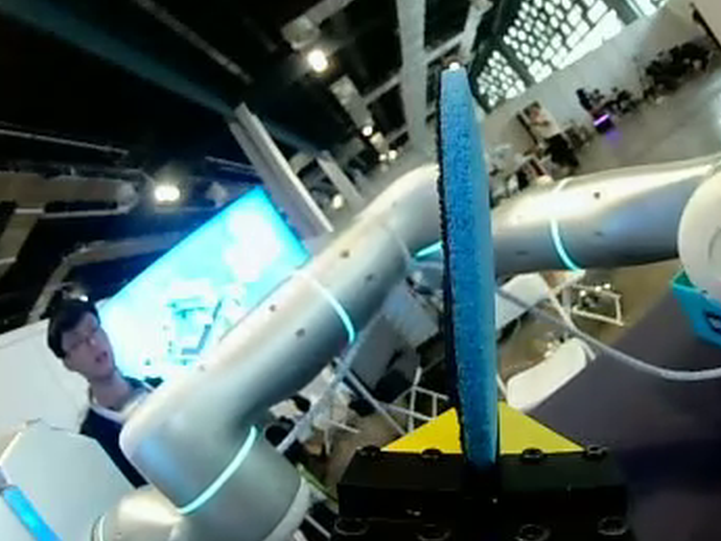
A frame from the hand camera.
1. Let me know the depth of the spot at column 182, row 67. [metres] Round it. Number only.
5.33
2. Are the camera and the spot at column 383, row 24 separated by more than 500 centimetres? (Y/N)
Y.
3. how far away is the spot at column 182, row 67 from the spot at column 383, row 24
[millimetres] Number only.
3502
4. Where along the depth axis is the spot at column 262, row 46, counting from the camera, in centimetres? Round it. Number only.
600
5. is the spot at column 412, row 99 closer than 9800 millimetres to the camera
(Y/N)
Y.
